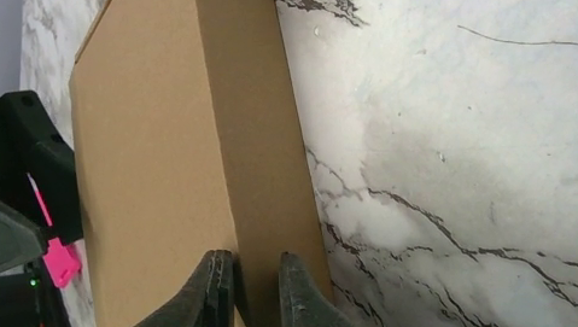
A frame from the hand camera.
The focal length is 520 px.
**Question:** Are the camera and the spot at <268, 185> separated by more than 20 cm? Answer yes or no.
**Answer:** no

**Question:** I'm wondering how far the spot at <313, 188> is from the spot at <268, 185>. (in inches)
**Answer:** 0.7 in

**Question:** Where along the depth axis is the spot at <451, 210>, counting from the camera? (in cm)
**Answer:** 12.4 cm

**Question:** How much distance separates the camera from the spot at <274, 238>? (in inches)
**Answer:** 6.0 in

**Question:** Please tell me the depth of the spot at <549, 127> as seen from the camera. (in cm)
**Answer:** 10.5 cm

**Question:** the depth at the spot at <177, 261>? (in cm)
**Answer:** 18.2 cm

